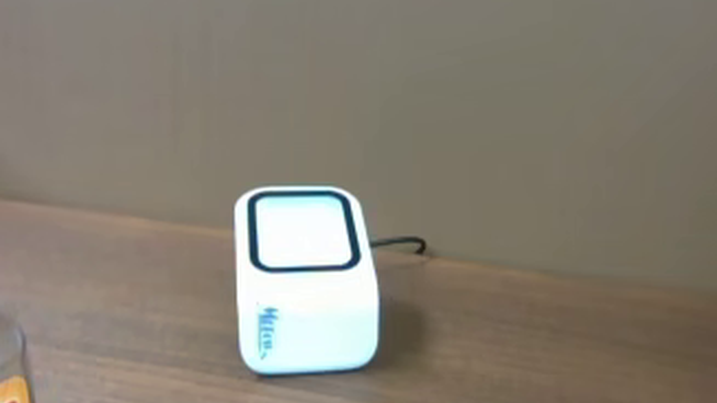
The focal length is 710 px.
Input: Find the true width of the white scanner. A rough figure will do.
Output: Somewhere near 0.09 m.
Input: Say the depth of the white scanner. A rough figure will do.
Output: 0.45 m, roughly.
